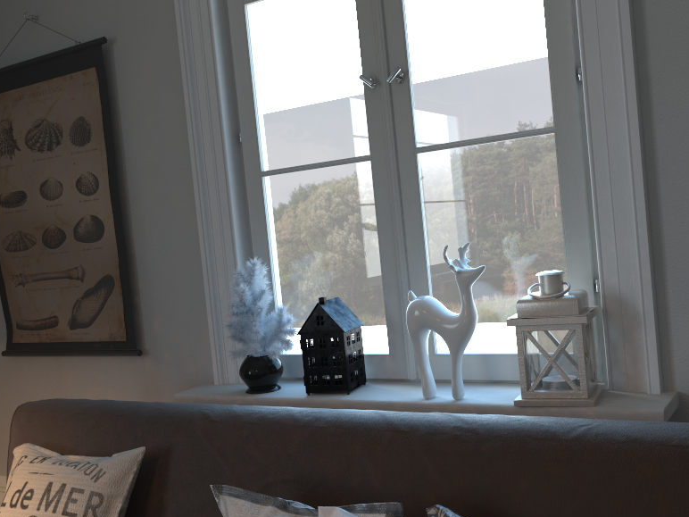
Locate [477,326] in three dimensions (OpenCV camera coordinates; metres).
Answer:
(0.38, 0.19, 2.24)

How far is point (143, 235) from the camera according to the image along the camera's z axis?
2.85 m

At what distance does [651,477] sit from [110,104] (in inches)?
88.7

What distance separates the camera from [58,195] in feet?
9.88

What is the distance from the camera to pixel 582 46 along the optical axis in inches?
77.4

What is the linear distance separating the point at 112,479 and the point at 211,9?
1.50 metres

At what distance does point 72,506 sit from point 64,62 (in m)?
1.70

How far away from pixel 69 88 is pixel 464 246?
1.68 m

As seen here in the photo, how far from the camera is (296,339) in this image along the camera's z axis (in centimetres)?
258

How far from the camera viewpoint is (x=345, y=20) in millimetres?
2388

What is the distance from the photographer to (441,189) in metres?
2.26

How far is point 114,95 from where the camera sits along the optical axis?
9.41ft

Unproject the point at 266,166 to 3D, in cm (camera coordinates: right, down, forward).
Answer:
(-25, -30, 259)

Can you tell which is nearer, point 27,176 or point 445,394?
point 445,394

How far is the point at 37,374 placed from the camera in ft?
10.6

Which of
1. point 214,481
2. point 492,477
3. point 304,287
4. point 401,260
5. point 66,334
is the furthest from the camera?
point 66,334

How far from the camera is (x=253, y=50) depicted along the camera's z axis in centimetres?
258

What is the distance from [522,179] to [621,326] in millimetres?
471

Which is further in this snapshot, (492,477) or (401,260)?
(401,260)

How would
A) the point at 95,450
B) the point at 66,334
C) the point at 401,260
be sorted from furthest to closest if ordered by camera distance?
the point at 66,334, the point at 401,260, the point at 95,450

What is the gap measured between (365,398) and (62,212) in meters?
1.49

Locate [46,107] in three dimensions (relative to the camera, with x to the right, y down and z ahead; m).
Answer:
(-1.11, -0.56, 3.00)

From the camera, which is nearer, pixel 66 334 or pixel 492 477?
pixel 492 477
